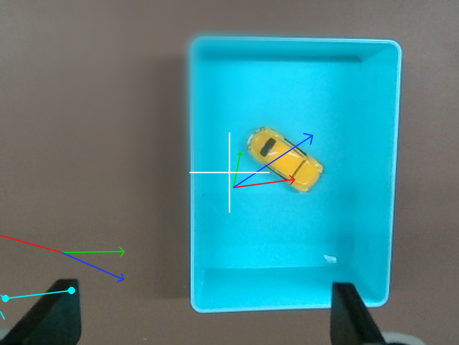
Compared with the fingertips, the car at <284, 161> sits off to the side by 0.073 m right.
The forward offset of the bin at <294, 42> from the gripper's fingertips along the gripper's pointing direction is 0.341 m.
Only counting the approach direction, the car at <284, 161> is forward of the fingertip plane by 0.380 m.
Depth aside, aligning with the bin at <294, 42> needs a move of 0.078 m right and 0.127 m up.
